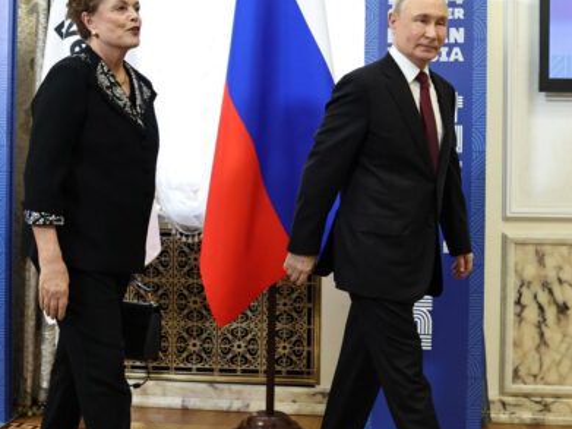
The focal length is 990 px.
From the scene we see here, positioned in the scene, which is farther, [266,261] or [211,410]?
[211,410]

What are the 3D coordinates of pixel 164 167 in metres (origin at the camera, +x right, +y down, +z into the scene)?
(-0.50, -0.19, 4.09)

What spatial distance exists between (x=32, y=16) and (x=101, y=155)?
2038 mm

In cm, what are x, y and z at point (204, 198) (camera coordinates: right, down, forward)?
(-33, -6, 399)

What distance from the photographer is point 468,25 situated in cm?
353

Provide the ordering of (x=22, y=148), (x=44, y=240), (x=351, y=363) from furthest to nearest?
1. (x=22, y=148)
2. (x=351, y=363)
3. (x=44, y=240)

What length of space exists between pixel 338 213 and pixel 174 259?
1506 millimetres

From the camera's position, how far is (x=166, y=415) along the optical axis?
4046mm

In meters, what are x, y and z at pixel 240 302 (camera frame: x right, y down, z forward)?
(-0.16, 0.31, 3.48)

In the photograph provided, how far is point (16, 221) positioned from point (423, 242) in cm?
197

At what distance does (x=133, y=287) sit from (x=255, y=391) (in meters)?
0.67

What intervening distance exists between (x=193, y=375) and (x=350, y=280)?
1.66 metres

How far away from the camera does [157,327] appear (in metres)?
2.45

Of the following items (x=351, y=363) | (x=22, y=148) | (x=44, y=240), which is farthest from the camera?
(x=22, y=148)

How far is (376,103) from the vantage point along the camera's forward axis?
271 centimetres

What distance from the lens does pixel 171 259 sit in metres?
4.19

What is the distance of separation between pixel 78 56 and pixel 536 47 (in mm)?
2274

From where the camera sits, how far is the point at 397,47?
2786mm

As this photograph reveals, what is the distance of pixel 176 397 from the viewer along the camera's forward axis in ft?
13.8

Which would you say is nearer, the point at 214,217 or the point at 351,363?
the point at 351,363

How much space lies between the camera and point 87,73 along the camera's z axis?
2.29m

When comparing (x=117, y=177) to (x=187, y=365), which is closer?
(x=117, y=177)

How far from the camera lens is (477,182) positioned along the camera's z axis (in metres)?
3.54
